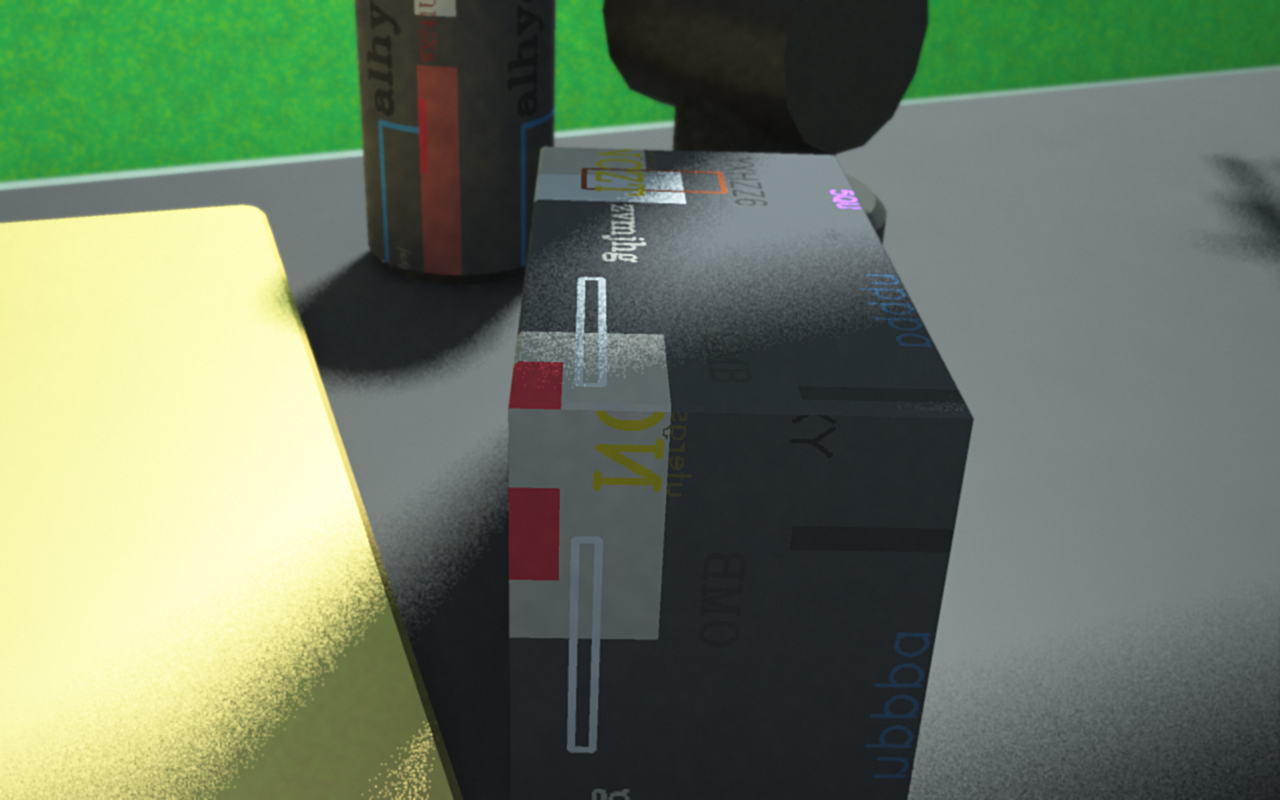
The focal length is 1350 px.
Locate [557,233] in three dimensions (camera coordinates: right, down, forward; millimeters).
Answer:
(-16, -33, 265)

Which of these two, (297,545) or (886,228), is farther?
(886,228)

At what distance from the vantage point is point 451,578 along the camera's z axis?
0.302 m

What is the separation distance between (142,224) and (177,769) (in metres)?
0.275

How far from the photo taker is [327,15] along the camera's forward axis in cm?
334.4

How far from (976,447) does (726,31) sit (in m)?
0.137

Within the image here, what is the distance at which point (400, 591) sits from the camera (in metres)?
0.297

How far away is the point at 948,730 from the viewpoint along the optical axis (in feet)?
0.863

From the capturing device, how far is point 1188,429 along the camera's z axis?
1.247 feet

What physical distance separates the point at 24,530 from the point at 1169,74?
490.8 centimetres

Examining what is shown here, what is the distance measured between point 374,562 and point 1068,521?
0.170 m

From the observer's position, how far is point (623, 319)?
0.229 m

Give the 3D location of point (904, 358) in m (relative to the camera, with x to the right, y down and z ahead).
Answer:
(0.043, -0.007, 0.220)

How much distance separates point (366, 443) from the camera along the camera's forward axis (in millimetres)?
354

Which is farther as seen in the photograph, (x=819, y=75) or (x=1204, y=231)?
(x=1204, y=231)

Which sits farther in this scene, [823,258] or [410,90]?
[410,90]

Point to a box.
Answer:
(721, 486)

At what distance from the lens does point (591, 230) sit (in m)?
0.267
